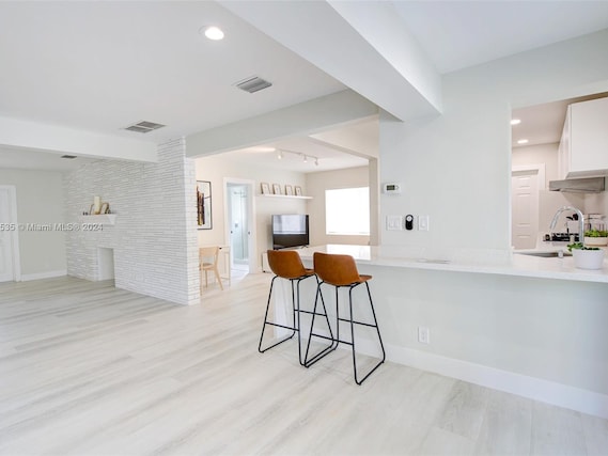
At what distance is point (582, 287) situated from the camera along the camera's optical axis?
202 centimetres

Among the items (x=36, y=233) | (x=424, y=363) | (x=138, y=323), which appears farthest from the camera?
(x=36, y=233)

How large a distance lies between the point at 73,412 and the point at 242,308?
2506 mm

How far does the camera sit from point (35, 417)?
7.13 ft

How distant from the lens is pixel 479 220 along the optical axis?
2419 millimetres

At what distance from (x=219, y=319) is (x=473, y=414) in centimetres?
299

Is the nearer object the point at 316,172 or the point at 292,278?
the point at 292,278

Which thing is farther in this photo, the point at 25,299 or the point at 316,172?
the point at 316,172

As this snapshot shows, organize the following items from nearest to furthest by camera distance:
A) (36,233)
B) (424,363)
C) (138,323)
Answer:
(424,363) < (138,323) < (36,233)

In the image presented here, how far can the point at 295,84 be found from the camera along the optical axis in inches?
112

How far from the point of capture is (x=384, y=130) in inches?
111

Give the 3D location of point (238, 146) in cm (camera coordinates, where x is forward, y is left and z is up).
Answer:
(403, 82, 102)

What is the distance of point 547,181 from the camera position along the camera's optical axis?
16.3 feet

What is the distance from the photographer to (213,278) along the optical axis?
21.4ft

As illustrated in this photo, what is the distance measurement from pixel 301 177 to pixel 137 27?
270 inches

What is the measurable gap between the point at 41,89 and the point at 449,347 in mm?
4165

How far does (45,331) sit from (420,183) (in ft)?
14.8

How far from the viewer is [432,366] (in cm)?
257

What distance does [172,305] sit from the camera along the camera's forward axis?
477cm

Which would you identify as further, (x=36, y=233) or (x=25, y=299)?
(x=36, y=233)

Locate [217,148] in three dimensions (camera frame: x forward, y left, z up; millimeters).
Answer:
(4249, 1143, 1048)

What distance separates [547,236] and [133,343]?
16.5ft

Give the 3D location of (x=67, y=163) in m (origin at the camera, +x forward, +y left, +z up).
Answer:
(6.56, 4.80, 1.31)
